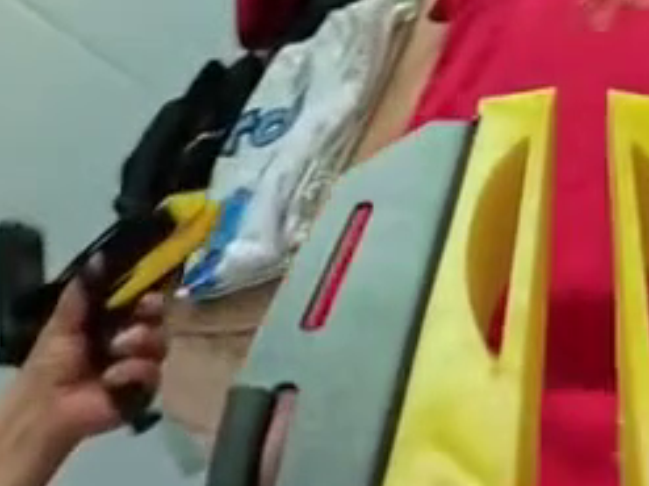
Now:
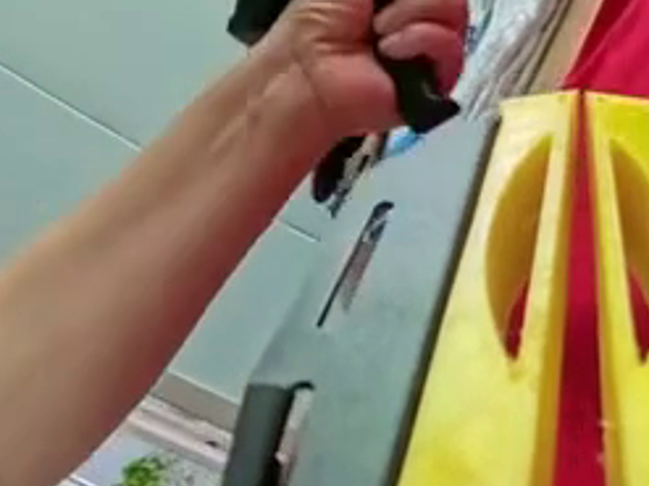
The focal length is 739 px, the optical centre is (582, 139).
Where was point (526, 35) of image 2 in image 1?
[346, 120]
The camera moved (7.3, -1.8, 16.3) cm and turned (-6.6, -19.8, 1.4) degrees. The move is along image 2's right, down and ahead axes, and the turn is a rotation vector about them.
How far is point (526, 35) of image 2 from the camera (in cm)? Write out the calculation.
Match in image 1: (346, 120)
Lens distortion: too large to triangulate
Estimated depth: about 68.8 cm
